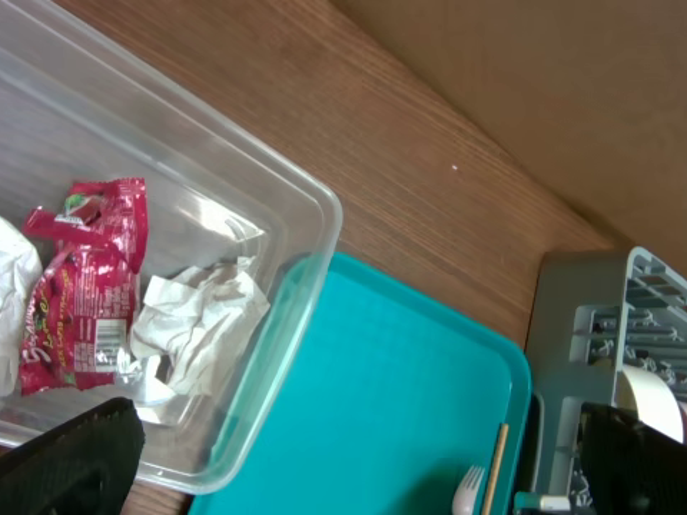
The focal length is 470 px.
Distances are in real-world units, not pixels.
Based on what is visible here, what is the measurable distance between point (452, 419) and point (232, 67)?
14.81 inches

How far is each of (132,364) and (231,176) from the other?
144 millimetres

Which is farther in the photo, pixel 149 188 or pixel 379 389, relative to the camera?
pixel 379 389

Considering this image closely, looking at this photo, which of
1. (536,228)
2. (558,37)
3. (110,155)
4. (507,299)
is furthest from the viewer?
(536,228)

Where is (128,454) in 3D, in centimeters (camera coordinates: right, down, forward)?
(-4.2, 3.9, 9.3)

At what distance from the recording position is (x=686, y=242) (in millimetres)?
557

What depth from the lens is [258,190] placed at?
34.3 cm

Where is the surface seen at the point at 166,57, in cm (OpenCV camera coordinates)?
(-13.6, -15.4, 36.2)

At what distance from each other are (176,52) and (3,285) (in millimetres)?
213

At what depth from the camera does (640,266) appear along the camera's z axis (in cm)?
48.6

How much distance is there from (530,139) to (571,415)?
29.1 cm

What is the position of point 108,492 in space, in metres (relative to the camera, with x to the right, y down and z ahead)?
(-0.043, 0.043, 0.086)

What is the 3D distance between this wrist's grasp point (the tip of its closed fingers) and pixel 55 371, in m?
0.231

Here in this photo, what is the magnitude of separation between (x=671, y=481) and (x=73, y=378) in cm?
28.8

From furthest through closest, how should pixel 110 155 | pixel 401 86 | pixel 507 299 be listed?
pixel 507 299
pixel 401 86
pixel 110 155

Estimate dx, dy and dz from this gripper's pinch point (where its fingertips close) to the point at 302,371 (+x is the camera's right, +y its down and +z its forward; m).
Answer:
(-0.036, 0.059, 0.286)

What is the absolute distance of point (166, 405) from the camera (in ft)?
1.065

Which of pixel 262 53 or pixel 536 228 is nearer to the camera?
pixel 262 53

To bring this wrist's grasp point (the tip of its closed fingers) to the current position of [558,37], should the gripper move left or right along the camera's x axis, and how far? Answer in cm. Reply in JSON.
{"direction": "right", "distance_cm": 17.7}

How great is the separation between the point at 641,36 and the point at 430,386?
0.344 meters

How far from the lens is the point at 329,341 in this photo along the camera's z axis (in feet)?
1.297

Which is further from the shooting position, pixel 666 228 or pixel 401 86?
pixel 666 228

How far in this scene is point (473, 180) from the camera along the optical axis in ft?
1.656

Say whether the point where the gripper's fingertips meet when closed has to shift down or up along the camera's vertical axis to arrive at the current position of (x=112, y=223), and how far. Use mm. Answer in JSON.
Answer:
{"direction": "up", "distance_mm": 55}

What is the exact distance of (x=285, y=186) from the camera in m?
0.296

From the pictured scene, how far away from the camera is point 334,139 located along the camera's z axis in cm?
42.6

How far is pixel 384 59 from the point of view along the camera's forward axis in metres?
0.465
